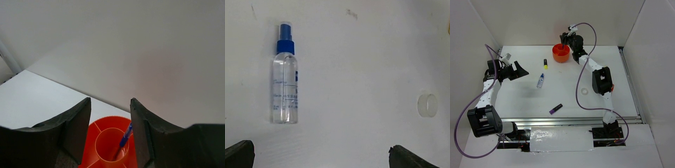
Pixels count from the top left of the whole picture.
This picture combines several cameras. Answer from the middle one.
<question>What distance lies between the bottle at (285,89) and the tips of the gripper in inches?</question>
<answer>~7.0 inches</answer>
